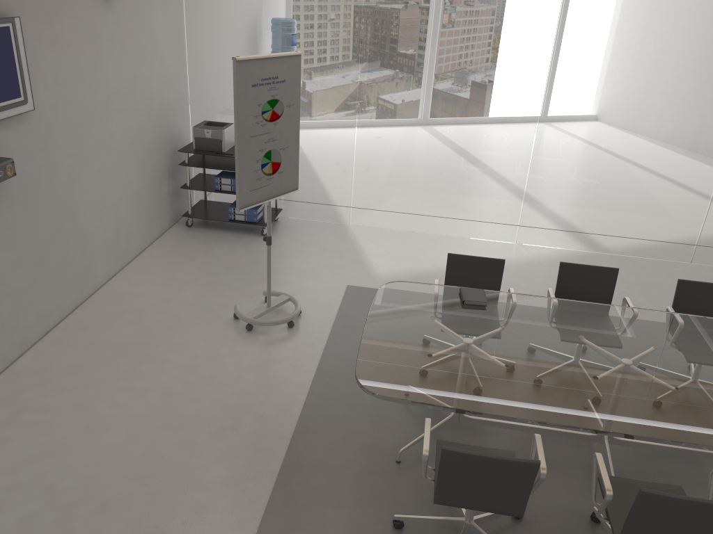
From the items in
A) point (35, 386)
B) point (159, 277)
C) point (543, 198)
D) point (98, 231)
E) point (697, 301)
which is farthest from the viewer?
point (543, 198)

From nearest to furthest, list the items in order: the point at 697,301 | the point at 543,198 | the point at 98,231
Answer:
1. the point at 697,301
2. the point at 98,231
3. the point at 543,198

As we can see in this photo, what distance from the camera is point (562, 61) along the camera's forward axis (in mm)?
6060

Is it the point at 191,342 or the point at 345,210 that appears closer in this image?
the point at 191,342

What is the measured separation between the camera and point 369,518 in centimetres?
330

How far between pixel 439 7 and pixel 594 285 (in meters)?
3.19

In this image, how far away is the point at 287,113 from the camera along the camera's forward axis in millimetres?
4557

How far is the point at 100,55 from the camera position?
16.4 feet

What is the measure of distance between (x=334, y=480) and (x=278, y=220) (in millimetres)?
4077

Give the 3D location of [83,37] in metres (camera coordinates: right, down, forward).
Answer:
(-2.09, -1.76, 4.73)

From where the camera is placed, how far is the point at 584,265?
4.53 meters

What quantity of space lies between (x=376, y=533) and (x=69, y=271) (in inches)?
127

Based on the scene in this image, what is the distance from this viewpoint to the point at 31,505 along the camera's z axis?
3.25 meters

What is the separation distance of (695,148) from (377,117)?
3.23 meters

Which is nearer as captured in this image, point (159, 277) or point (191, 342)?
point (191, 342)

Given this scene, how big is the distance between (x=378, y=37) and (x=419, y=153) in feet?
4.14

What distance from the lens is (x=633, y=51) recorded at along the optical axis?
5.93 meters

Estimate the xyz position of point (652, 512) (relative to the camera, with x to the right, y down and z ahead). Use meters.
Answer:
(1.23, 1.02, 2.57)

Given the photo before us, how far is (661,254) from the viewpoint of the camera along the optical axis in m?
6.72

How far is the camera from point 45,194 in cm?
450

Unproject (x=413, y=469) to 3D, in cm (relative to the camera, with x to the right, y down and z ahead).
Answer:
(34, 120, 365)

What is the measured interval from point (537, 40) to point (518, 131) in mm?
890

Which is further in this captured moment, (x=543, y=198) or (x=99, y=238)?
(x=543, y=198)
